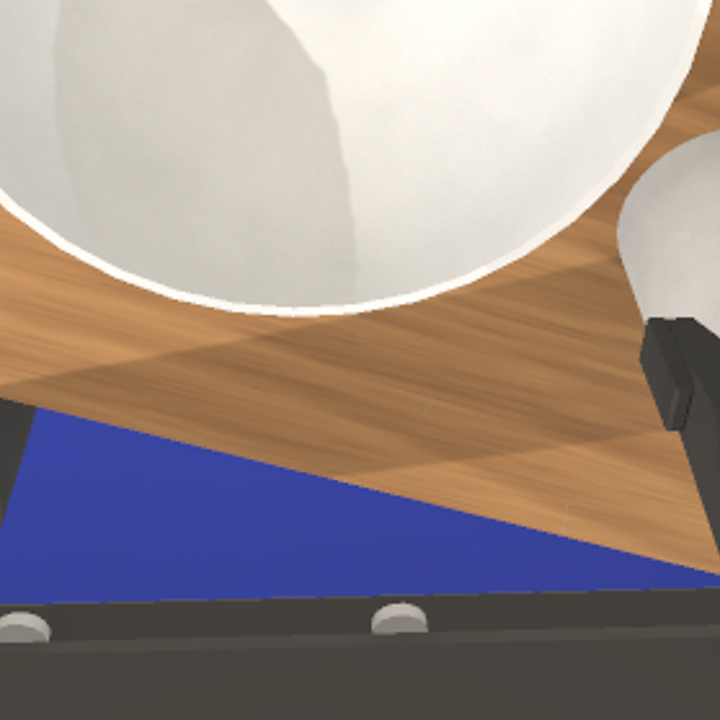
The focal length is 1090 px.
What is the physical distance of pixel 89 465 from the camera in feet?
5.154

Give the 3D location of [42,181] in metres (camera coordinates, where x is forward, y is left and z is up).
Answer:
(0.264, 0.078, 0.044)

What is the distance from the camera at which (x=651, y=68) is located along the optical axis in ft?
0.799

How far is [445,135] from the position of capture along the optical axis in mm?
290

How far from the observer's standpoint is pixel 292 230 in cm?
29.2

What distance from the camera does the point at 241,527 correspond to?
166.9 cm

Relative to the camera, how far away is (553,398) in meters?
0.394

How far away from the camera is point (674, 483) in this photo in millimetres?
426

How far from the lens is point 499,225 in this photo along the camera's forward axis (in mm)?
275

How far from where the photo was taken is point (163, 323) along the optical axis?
0.366 m
